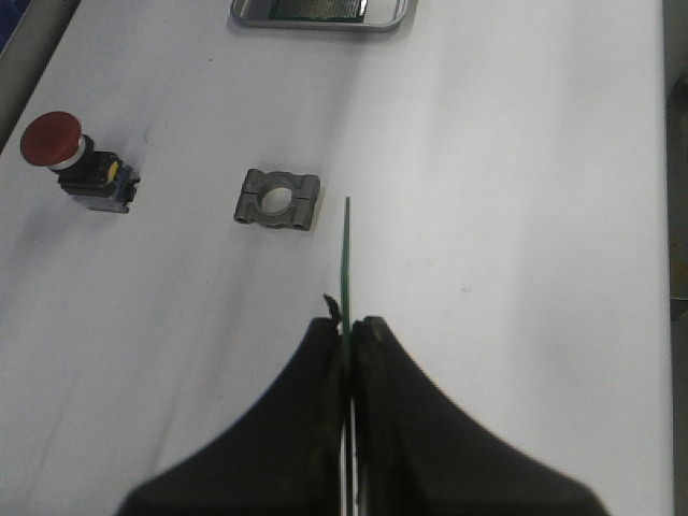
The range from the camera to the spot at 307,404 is 0.078 m.
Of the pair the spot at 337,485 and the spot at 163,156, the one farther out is the spot at 163,156.
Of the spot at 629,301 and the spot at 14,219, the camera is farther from the spot at 14,219.
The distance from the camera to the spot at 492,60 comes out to 0.392 m.
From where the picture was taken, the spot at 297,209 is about 0.352 m away.
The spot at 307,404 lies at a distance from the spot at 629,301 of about 0.287 m.
